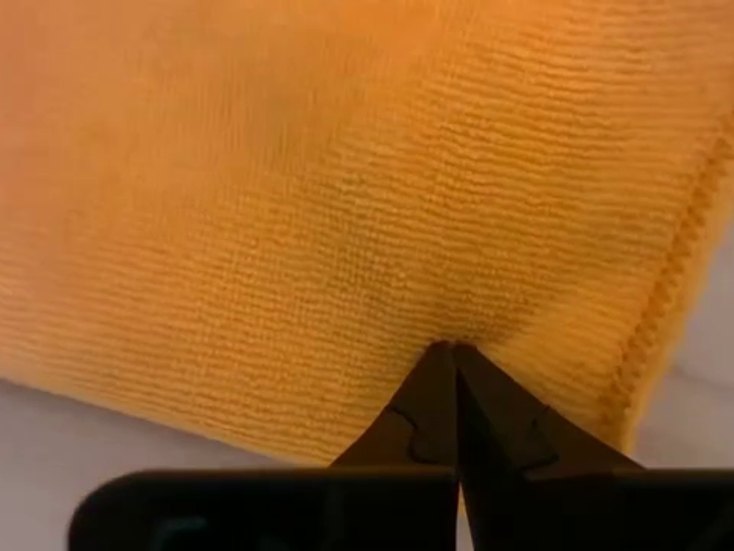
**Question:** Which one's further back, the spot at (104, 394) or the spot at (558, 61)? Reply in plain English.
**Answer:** Between the spot at (104, 394) and the spot at (558, 61), the one lying at greater depth is the spot at (104, 394).

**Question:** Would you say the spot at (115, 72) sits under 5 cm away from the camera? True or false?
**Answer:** false

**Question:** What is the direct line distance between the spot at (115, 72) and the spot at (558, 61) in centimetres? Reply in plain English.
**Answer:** The vector from the spot at (115, 72) to the spot at (558, 61) has a length of 9.8 cm.

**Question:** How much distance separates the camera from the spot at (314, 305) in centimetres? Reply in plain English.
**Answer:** The spot at (314, 305) lies at roughly 11.3 cm from the camera.

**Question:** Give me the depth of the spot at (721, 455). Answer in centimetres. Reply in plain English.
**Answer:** The depth of the spot at (721, 455) is 11.3 cm.

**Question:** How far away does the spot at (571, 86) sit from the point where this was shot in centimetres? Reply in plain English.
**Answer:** The spot at (571, 86) has a depth from the camera of 10.1 cm.

